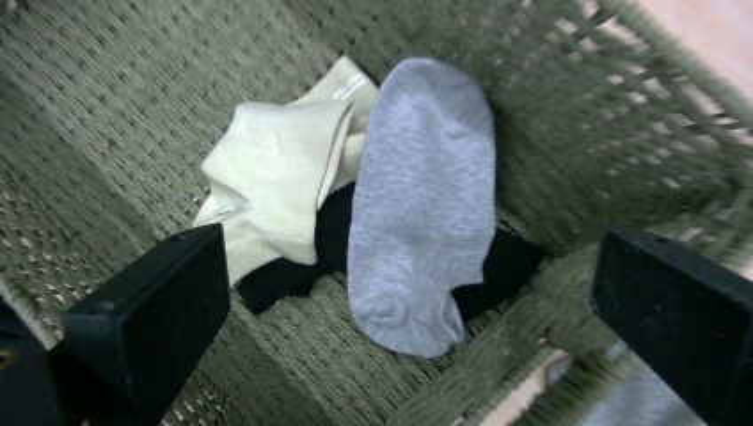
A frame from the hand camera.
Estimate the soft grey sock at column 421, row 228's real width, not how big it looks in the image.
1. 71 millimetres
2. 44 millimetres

1.

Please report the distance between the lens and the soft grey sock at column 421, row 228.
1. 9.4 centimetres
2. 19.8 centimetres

2.

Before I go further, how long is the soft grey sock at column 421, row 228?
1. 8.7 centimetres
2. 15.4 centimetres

2.

